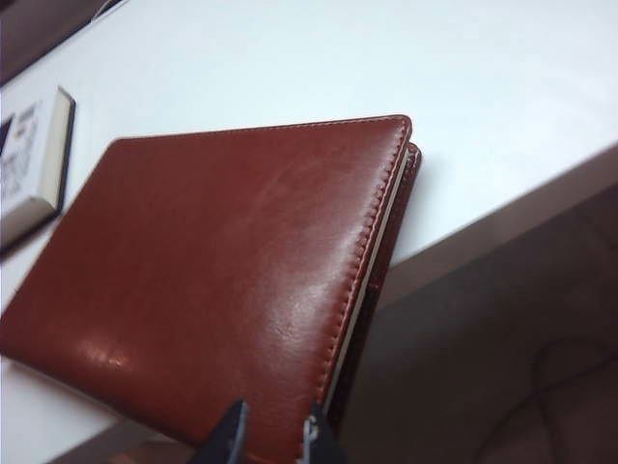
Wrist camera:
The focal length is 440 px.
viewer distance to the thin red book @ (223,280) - 0.185 m.
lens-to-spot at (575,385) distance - 0.760 m.
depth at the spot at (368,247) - 0.163 m.
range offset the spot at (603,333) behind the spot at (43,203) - 0.454 m.
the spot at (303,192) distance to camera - 0.192 m.
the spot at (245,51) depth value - 0.343 m.
